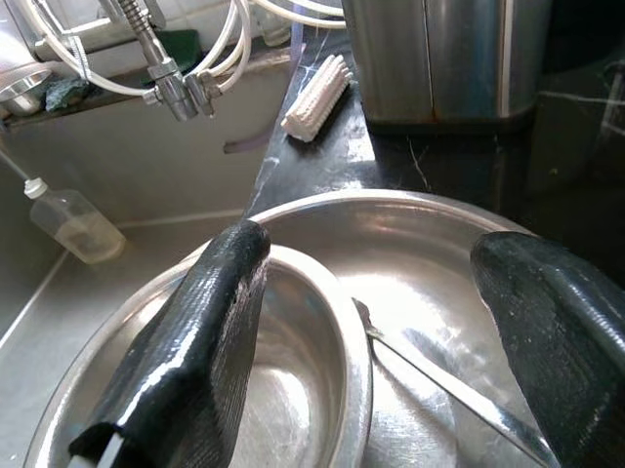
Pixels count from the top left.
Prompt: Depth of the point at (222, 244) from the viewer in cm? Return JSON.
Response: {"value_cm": 8.1}

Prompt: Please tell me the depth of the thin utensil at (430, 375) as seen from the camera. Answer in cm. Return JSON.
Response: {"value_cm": 14.0}

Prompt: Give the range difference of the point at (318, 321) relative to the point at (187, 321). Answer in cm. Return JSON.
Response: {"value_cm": 8.2}

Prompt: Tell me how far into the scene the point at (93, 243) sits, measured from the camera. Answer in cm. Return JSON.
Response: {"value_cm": 63.7}

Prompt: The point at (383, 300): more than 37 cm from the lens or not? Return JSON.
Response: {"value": false}

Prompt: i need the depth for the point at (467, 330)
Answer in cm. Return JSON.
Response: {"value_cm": 14.9}

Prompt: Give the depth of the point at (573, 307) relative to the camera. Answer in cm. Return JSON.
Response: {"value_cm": 6.2}

